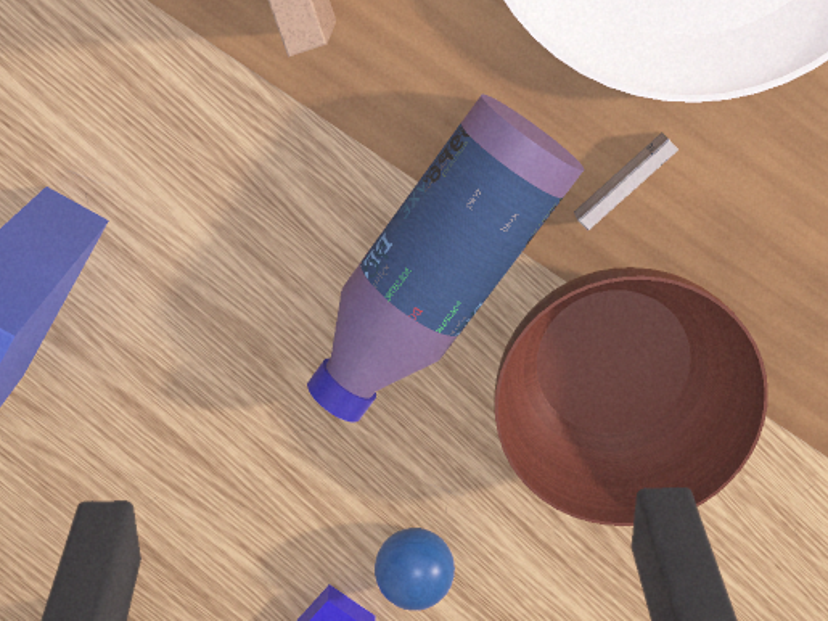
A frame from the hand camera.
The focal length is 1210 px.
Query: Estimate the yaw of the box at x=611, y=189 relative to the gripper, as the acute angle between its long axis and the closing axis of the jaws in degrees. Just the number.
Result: 44
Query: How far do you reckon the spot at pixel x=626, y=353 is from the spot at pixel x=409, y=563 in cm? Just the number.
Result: 14.6
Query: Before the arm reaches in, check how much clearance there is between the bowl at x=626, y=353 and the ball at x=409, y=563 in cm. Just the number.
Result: 6.5
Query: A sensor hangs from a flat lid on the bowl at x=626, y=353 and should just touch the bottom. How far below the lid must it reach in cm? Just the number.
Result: 4.8
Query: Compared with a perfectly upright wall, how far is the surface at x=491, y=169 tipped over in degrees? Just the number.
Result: 68
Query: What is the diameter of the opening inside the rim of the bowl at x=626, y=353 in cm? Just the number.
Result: 11.8
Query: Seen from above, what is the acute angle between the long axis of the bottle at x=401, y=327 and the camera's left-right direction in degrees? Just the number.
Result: 55
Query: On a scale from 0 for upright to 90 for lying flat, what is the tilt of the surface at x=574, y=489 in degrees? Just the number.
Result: 17
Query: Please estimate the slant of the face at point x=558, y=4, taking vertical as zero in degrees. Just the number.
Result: 62
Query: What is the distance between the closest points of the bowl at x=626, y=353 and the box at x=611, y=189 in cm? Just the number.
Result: 2.0
